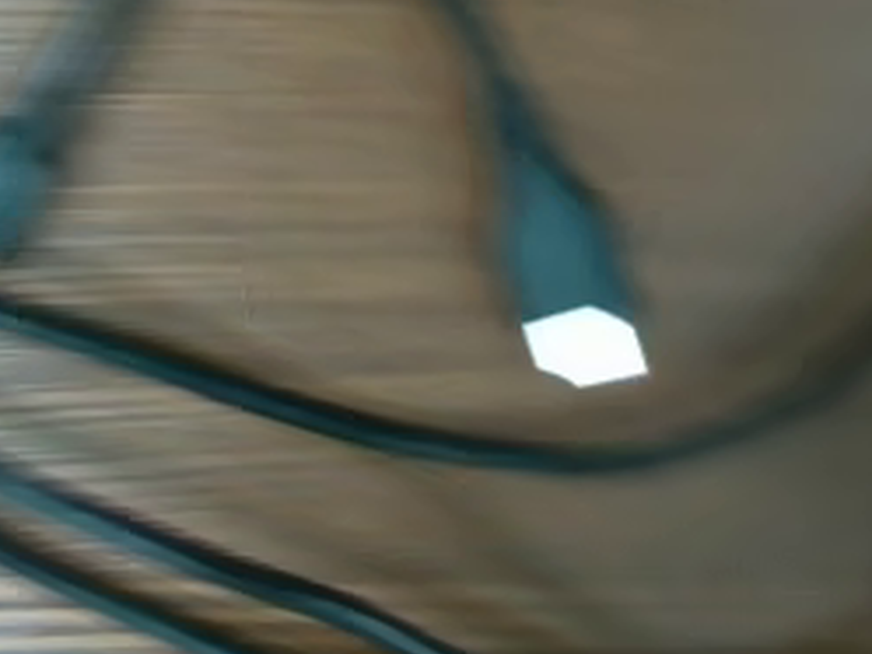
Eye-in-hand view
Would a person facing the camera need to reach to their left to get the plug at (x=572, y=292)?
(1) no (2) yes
(2) yes
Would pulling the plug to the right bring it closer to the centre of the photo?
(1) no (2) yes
(1) no
